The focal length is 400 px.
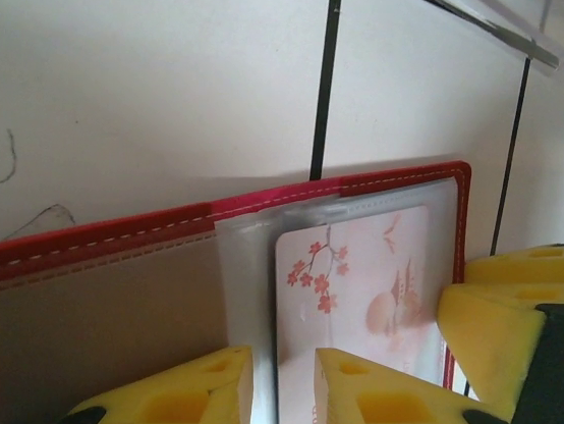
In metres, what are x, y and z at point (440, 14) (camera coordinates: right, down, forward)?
(0.049, -0.061, 0.126)

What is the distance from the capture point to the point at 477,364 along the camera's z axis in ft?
0.386

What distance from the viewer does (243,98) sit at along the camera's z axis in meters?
0.094

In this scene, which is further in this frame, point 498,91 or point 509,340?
point 498,91

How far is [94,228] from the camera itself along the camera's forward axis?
0.251 ft

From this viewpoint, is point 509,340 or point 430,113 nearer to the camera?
point 509,340

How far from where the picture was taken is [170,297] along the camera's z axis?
0.087 m

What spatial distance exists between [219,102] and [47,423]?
0.074 metres

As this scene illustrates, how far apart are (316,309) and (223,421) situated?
2.03 inches

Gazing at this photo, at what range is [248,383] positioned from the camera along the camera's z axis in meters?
0.085

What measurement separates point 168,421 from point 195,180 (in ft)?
0.160

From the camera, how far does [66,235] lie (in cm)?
7.4

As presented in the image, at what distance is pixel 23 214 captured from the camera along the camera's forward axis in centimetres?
7.3

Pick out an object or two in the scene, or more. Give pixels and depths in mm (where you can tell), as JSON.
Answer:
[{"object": "clear sleeve", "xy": [243, 278]}, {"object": "open card holder", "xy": [106, 234], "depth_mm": 78}, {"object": "pale blossom-printed credit card", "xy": [361, 278], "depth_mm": 116}]

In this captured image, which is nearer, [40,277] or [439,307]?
[40,277]

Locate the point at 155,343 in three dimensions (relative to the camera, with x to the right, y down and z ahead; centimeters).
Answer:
(-2.8, 2.9, 8.6)

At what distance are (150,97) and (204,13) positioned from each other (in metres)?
0.021

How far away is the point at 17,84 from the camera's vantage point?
6.9cm
